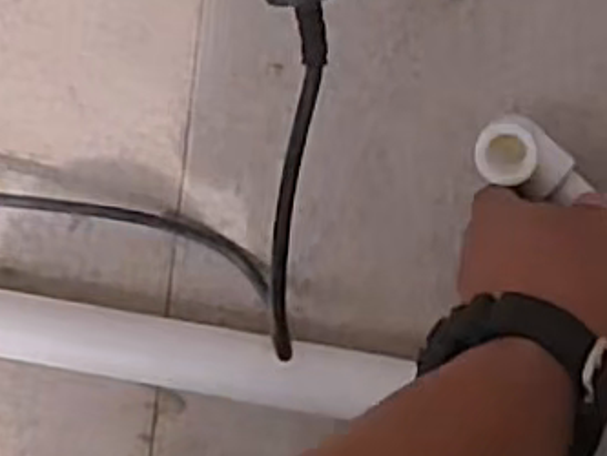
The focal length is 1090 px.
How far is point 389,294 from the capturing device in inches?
22.19

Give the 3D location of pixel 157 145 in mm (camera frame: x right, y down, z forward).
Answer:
(-74, -44, 578)

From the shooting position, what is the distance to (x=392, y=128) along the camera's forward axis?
1.802 ft

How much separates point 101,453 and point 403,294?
0.187 meters

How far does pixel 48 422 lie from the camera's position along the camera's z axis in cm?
62.3

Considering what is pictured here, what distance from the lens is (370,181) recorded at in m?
0.555

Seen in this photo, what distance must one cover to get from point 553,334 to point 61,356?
305mm

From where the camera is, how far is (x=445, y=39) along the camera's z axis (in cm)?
53.7

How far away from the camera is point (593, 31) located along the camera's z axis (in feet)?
1.707

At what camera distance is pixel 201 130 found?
0.573 metres

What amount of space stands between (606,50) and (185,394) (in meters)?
0.282

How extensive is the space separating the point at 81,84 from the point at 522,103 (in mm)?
230

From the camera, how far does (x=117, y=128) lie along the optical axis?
0.582 m

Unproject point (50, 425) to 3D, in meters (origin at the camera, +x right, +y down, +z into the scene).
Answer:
(-0.133, 0.104, 0.623)

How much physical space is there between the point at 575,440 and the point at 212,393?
0.868ft

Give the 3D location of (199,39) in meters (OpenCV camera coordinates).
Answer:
(-0.053, -0.098, 0.567)

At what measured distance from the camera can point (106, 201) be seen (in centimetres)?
58.7
